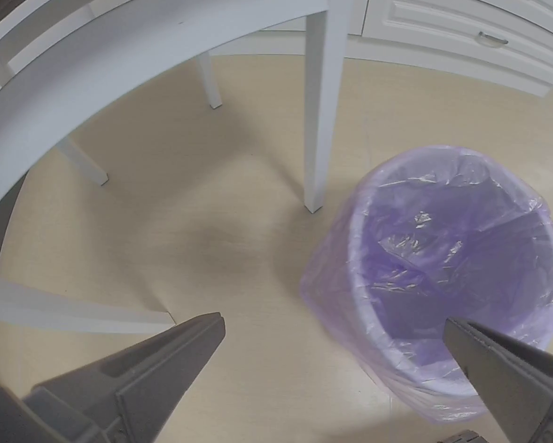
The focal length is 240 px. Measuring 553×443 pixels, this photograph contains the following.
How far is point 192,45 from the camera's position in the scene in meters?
0.11

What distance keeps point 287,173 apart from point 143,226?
0.31 metres

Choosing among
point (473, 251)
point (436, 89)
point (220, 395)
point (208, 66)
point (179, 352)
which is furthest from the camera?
point (436, 89)

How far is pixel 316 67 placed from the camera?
176 millimetres

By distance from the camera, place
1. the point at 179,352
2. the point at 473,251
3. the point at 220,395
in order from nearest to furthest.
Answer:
the point at 179,352 < the point at 473,251 < the point at 220,395

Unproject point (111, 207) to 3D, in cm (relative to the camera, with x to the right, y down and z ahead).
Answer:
(-36.7, -2.5, 50.3)

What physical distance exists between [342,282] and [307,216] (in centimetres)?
27.2

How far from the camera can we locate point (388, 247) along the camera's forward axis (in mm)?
246

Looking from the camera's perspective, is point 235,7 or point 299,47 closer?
point 235,7

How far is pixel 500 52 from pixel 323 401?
39.59 inches

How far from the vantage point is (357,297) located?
0.529 ft

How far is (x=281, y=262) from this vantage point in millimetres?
420

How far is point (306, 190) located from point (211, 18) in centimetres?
31.0

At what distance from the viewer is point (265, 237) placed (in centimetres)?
44.0

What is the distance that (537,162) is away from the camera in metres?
0.42

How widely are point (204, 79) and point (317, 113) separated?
40.4cm

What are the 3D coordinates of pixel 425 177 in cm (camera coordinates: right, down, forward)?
(14.8, -4.3, 21.0)

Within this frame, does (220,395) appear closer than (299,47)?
Yes

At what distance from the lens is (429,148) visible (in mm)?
194

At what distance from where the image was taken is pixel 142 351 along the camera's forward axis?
0.07m

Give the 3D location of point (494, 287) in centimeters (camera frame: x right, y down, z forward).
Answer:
(24.3, 8.3, 20.4)

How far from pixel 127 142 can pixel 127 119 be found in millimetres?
93

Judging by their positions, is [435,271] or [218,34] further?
[435,271]
